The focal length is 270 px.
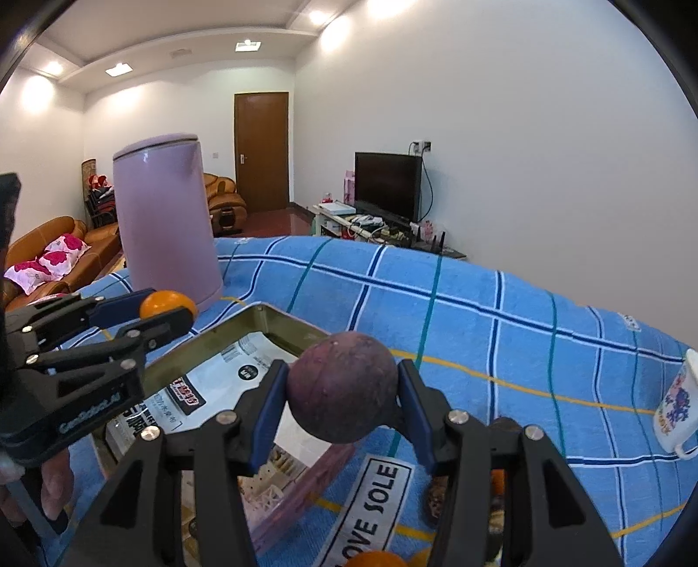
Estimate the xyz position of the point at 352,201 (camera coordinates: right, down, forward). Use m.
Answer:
(0.103, -0.890, 2.345)

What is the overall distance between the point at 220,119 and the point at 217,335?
4.40 meters

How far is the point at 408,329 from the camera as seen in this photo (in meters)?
0.27

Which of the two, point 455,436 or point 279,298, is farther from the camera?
point 279,298

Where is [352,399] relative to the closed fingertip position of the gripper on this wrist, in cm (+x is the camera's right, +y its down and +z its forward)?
(0.3, 0.0, -3.8)

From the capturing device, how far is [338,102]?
2.31 m

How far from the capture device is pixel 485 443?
0.06 metres

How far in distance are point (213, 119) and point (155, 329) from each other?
4463mm

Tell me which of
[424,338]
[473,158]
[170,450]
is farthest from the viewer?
[473,158]

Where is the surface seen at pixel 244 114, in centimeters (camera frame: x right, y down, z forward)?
(-150.1, -288.0, 325.7)

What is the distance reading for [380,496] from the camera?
5.37 inches

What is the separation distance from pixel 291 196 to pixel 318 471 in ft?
15.17

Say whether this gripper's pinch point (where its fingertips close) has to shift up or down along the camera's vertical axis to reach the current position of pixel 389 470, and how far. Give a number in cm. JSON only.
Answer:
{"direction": "down", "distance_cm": 8.0}

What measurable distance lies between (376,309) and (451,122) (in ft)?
5.18

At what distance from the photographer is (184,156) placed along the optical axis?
0.743 ft

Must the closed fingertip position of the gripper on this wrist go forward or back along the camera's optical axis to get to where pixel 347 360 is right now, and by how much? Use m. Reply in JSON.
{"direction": "back", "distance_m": 0.032}

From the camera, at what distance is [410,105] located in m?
1.50

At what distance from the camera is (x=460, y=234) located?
1.46 metres

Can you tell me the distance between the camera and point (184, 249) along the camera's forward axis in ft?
0.91

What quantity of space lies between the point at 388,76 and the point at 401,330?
2241mm

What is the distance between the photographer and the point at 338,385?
0.09 m

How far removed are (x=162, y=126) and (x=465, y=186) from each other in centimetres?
416.8

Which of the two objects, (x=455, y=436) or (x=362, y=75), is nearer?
(x=455, y=436)

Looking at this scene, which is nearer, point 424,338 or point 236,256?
point 424,338

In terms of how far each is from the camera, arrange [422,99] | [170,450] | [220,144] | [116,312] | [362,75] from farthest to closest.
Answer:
[220,144] → [362,75] → [422,99] → [116,312] → [170,450]

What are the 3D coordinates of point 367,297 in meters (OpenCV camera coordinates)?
(0.030, -0.002, 0.303)

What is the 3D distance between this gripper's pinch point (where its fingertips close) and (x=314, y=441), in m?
0.08
